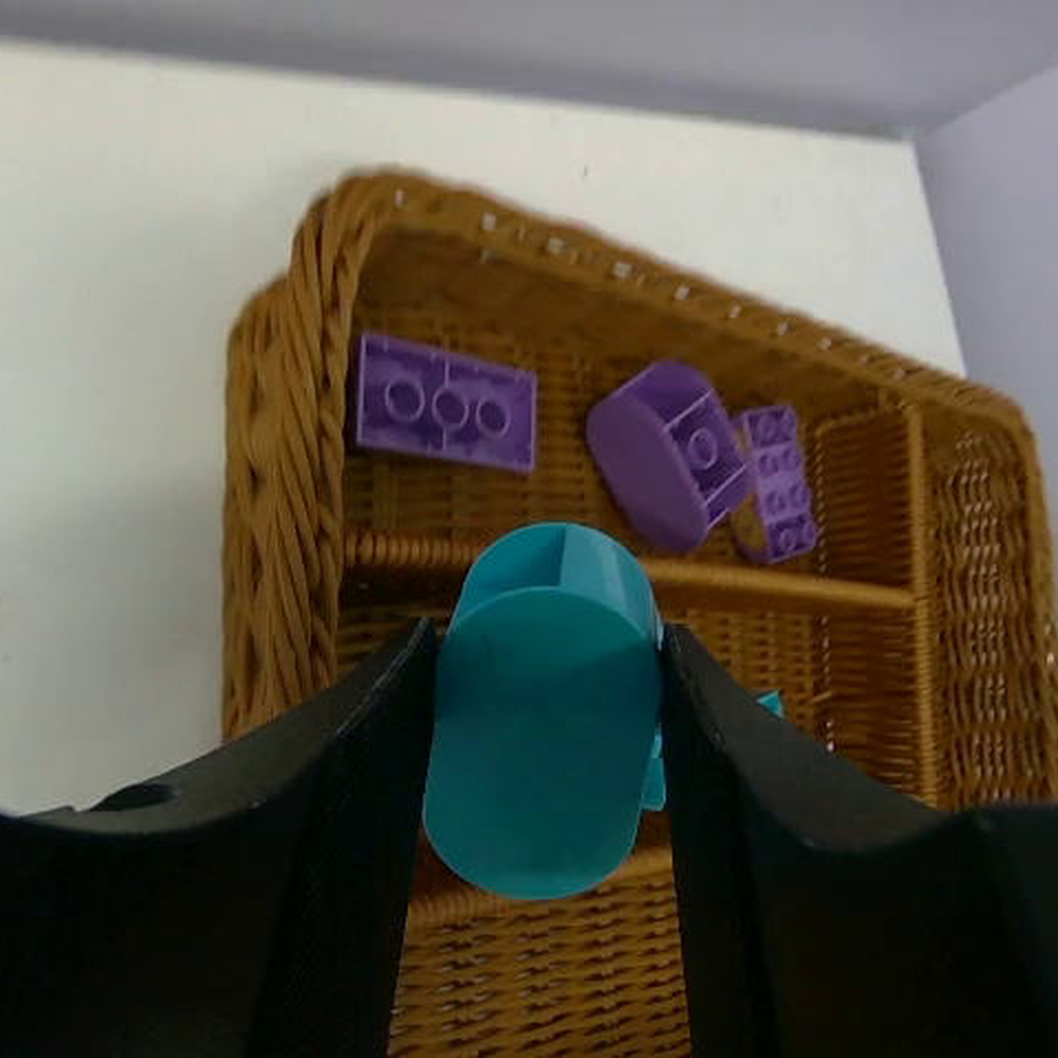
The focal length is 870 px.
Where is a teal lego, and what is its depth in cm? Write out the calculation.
Location: (543, 772)
Opposite edges: (544, 523), (544, 898)
Apparent size = 898 - 523 = 375 px
Physical size ~ 6.6 cm
Depth = focal length * physical size / apparent size = 870 * 6.6 / 375 = 15.3 cm
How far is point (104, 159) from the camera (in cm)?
22.8
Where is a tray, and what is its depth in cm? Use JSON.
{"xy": [278, 422], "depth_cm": 19.6}
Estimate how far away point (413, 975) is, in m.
0.251
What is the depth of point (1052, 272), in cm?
50.6
